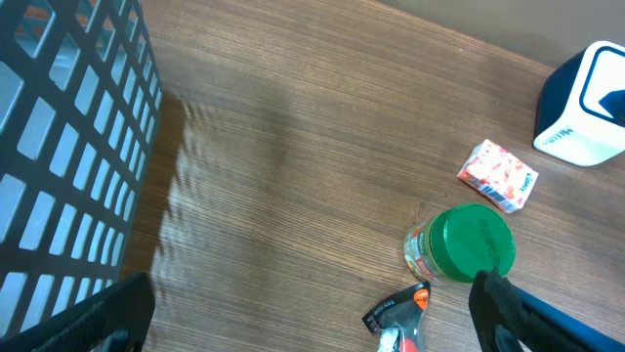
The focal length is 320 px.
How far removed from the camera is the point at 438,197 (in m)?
0.369

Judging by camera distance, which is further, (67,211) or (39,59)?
(67,211)

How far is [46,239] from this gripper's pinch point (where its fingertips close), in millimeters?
148

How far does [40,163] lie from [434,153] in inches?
14.52

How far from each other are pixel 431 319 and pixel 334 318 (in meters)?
0.100

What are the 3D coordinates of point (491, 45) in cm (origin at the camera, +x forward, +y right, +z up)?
(47.1, 26.8, 19.7)

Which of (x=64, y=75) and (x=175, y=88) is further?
(x=175, y=88)

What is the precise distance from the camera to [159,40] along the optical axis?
15.25 inches

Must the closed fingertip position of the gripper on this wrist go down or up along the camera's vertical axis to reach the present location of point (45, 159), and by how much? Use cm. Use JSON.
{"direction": "up", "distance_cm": 4.2}

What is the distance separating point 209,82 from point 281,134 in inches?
4.27

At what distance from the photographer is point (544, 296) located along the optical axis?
346 mm

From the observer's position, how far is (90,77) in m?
0.176

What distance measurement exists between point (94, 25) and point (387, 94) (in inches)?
12.68

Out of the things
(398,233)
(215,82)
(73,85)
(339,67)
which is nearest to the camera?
(73,85)

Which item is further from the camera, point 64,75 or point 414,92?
point 414,92

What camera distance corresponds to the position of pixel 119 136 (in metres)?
0.227

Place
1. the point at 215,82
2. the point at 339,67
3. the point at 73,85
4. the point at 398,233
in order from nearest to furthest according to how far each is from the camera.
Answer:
1. the point at 73,85
2. the point at 398,233
3. the point at 215,82
4. the point at 339,67

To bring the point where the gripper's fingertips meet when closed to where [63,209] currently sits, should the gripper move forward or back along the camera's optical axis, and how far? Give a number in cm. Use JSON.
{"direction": "forward", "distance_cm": 7.4}

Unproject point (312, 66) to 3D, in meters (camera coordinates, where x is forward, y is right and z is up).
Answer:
(0.408, -0.002, 0.143)

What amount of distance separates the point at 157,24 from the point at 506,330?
18.17 inches

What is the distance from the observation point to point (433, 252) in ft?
0.895

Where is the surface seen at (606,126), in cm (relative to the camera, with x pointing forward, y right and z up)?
(36.2, 33.9, 5.8)

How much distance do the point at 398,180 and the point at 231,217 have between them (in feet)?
0.630

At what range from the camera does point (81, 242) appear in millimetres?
194

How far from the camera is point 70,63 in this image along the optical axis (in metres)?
0.156

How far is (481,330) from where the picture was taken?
0.090 meters

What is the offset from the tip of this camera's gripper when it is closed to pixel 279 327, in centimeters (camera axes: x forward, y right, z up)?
(20.2, -3.1, -10.8)
